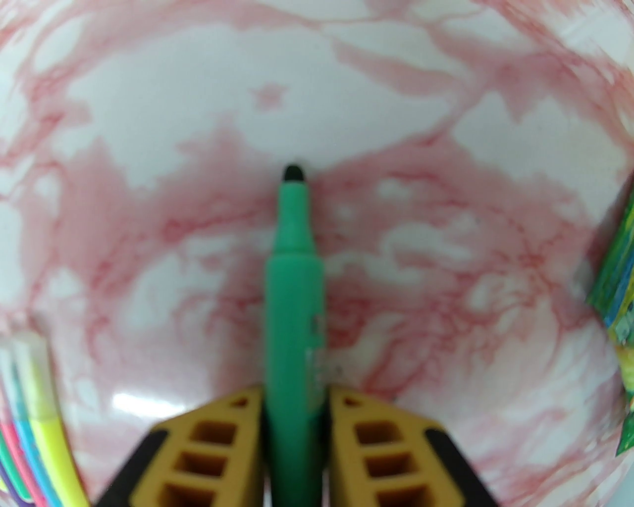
If the yellow pen located at [29, 345] and the green pen located at [293, 293] exchange spots in this image, where does the green pen located at [293, 293] sit relative to the yellow pen located at [29, 345], right or left?
Options: right | left
left

Which side of the green pen located at [293, 293], left or right from the camera's view, is nearer to the yellow pen located at [29, 345] for a hand to reach in?
Options: left | right
left

